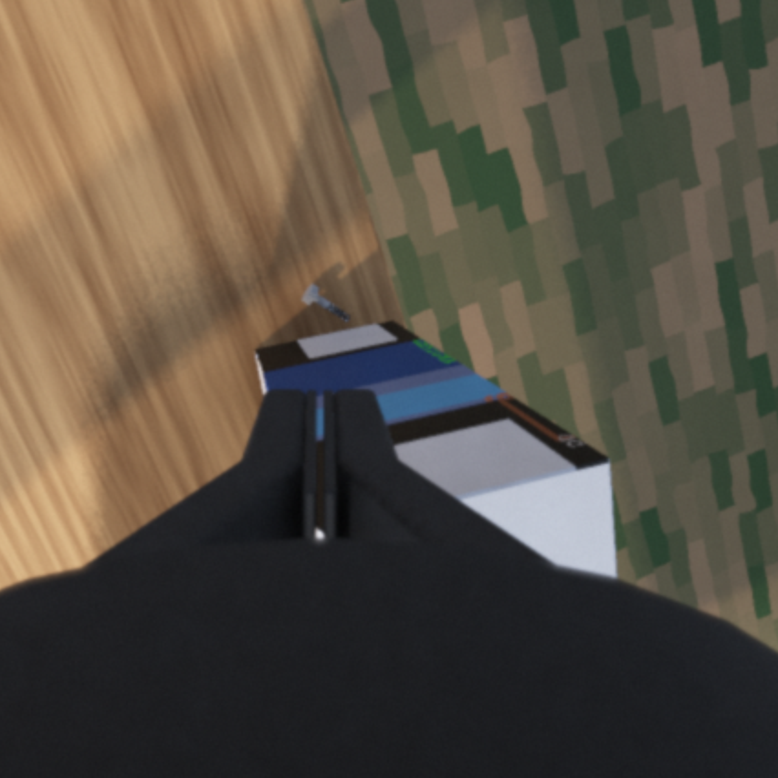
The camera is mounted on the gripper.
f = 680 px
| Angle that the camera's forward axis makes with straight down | 22 degrees |
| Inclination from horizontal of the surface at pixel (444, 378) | 90 degrees |
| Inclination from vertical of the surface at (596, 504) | 90 degrees |
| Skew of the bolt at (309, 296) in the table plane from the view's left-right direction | 35 degrees |
